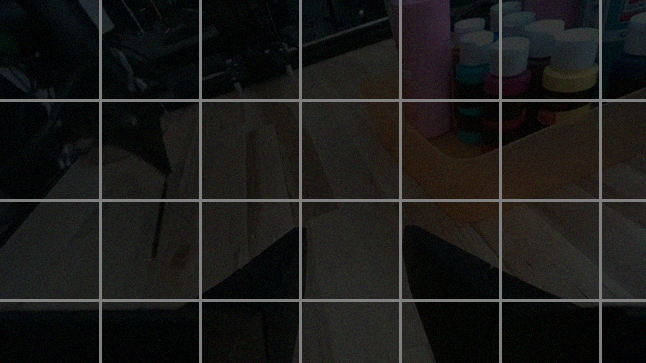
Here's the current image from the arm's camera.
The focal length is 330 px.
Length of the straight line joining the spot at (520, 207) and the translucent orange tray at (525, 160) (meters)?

0.049

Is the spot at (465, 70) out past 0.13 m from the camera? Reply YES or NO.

YES

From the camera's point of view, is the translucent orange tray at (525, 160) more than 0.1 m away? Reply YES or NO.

YES

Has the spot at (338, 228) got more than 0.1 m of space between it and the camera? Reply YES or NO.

YES

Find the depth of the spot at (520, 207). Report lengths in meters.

0.249

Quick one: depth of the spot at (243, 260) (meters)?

0.278

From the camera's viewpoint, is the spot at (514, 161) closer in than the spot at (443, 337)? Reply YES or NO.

NO

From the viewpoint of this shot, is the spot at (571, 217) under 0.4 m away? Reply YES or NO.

YES

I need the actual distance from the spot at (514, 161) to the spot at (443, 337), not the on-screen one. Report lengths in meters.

0.174

